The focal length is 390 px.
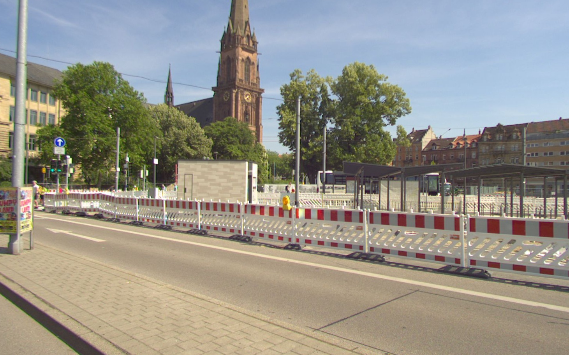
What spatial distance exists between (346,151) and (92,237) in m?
51.6

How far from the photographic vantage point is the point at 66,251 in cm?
801

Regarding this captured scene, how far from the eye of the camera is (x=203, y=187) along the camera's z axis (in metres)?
20.5

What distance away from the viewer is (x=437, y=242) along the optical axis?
12.9 m

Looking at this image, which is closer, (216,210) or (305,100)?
(216,210)

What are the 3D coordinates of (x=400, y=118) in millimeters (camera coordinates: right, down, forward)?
(17664, -8780, 58441)

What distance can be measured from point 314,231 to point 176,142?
195 feet

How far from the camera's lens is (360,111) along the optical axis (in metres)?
60.5

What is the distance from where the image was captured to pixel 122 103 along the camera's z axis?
2493 inches

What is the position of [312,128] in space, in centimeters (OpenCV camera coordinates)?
(435, -732, 5975)

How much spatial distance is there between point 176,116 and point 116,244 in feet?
213

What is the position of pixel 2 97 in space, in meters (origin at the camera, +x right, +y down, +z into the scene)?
(-46.82, -13.02, 66.52)

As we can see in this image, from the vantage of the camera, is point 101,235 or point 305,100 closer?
point 101,235

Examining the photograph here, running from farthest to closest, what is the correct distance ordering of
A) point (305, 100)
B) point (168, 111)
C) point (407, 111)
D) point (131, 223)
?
point (168, 111) > point (305, 100) > point (407, 111) > point (131, 223)

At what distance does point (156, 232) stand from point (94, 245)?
3.58m

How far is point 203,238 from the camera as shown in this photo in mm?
11790

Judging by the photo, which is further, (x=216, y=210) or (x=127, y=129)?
(x=127, y=129)

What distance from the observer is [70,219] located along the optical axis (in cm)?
1926

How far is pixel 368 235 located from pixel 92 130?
54869 millimetres

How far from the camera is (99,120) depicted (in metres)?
59.5

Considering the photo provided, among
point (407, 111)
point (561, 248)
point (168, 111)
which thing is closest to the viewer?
point (561, 248)

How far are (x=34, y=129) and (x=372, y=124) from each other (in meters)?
60.5

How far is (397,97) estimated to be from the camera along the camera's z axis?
187 feet
